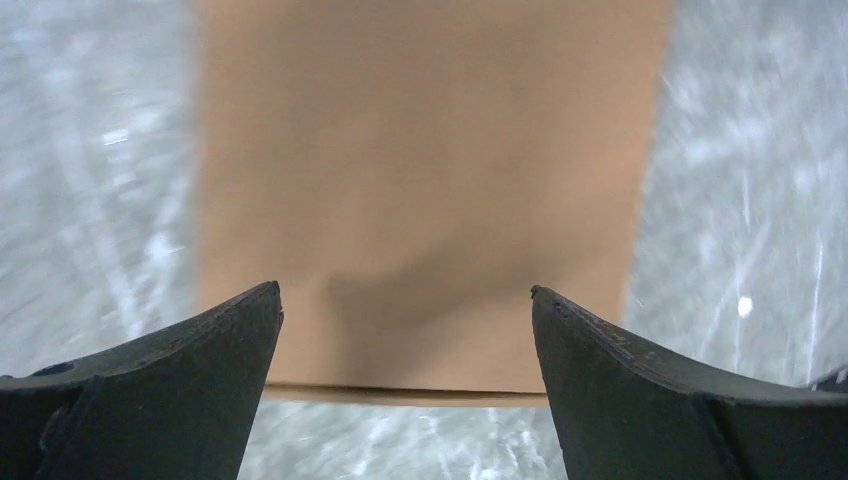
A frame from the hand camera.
**Is the separation between the cardboard at pixel [428, 127] and the tool tip below 30 mm? Return a boolean.**
False

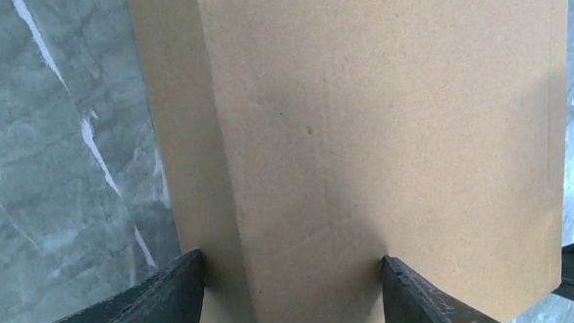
**Is the separation between the cardboard at pixel [357, 93] and the tool tip below 140 mm? Return a boolean.**
True

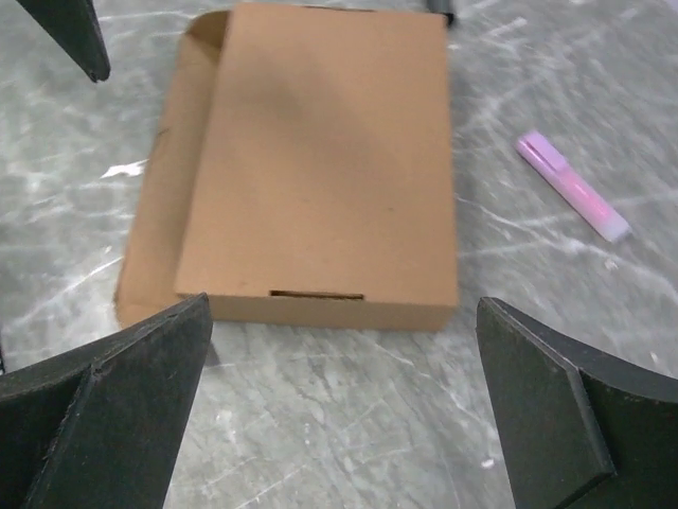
**Is the separation between the pink marker at pixel [535, 147] and the tool tip below 200 mm? Return a boolean.**
False

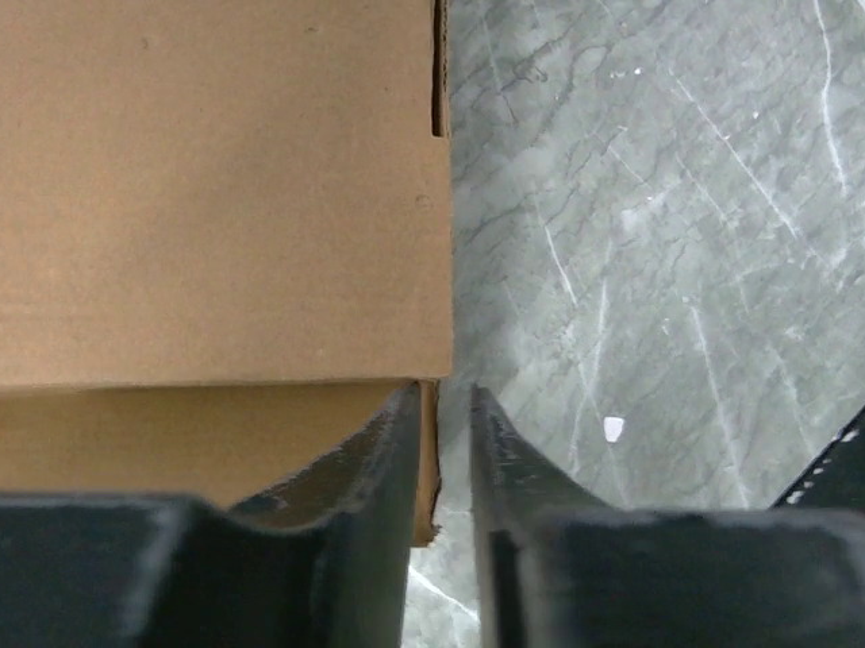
**Is the separation between the box at pixel [173, 155] and the tool tip below 40 mm? Return a boolean.**
False

